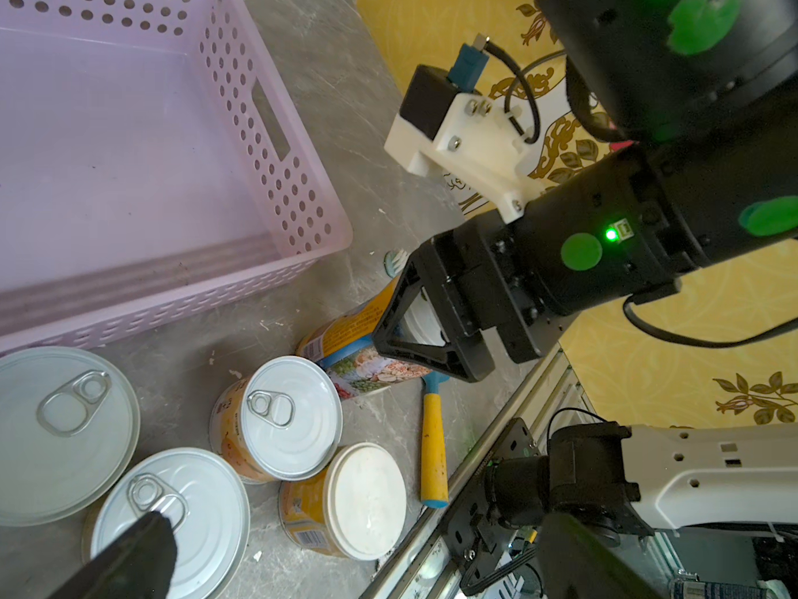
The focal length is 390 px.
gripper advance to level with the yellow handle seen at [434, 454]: 21.8 cm
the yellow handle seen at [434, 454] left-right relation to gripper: right
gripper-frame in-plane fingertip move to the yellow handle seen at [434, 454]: 8.3 cm to the right, 19.6 cm down
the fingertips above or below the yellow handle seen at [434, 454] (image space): below
